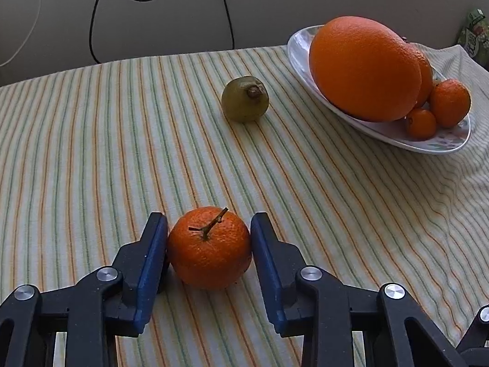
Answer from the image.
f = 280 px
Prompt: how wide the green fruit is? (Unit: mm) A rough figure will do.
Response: approx. 32mm

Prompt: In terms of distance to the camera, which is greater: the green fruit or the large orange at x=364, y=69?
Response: the green fruit

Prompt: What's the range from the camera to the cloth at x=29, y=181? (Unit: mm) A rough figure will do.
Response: approx. 159mm

